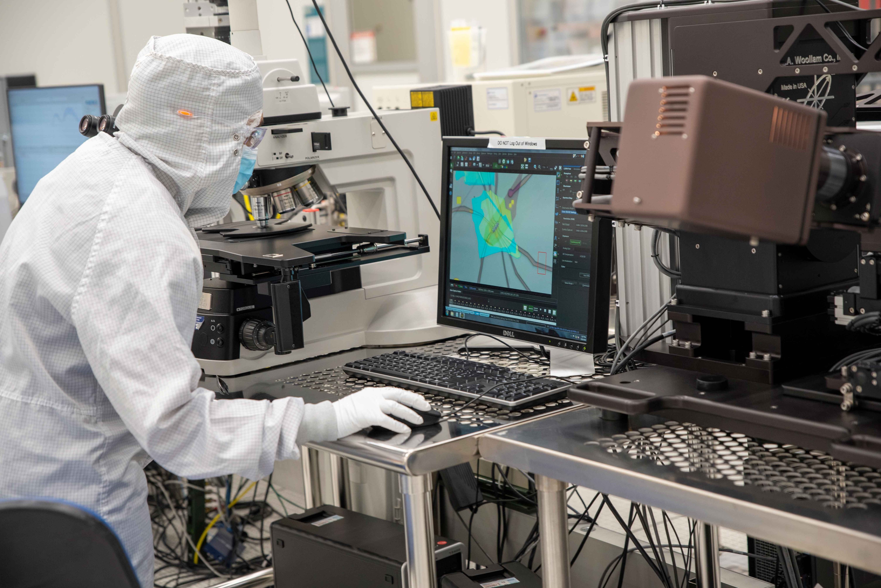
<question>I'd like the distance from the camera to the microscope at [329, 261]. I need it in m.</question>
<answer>It's about 2.81 m away.</answer>
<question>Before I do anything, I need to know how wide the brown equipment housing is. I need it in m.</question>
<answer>roughly 0.27 m</answer>
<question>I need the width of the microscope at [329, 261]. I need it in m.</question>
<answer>Somewhere near 0.45 m.</answer>
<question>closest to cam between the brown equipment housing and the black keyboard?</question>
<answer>Looks like the brown equipment housing.</answer>
